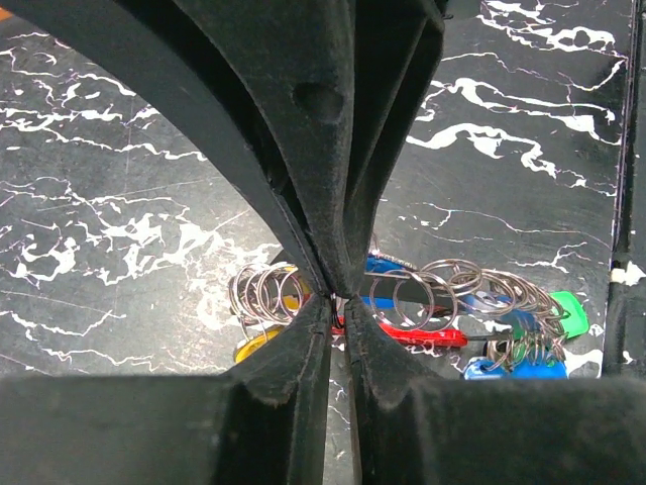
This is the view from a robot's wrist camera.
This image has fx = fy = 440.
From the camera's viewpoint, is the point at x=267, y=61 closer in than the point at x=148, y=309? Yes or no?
yes

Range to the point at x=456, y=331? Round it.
0.21 metres

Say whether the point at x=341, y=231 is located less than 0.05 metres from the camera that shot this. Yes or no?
no

